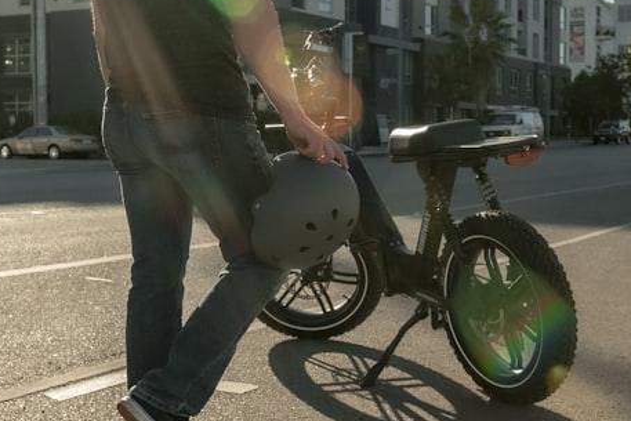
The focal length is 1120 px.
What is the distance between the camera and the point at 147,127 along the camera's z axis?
304 centimetres

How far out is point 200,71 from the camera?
118 inches

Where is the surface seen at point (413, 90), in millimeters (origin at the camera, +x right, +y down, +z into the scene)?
(5478, -6718, 62079)

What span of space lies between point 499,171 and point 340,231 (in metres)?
19.3

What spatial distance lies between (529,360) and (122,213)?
798 centimetres

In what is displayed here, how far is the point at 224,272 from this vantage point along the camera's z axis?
10.5 feet

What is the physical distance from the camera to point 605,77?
75.7 meters

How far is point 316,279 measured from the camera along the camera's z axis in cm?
519

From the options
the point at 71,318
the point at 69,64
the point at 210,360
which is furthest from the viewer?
the point at 69,64

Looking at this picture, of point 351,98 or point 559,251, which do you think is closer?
point 351,98

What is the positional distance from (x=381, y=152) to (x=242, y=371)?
122ft

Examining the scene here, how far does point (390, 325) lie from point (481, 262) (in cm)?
154

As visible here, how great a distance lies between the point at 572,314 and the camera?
4023 millimetres

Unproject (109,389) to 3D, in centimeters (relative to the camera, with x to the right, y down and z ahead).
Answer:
(-79, 68, 436)

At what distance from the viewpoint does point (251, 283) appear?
10.3 feet

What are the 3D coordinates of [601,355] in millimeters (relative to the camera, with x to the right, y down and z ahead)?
(1321, 667, 5203)

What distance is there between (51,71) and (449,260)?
44.7m

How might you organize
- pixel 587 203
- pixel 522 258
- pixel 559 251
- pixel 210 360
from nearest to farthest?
pixel 210 360 < pixel 522 258 < pixel 559 251 < pixel 587 203

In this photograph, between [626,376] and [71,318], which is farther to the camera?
[71,318]

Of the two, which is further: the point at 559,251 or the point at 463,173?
the point at 463,173

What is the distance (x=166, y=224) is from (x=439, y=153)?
148cm

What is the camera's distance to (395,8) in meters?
58.4

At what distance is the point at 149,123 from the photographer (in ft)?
9.97
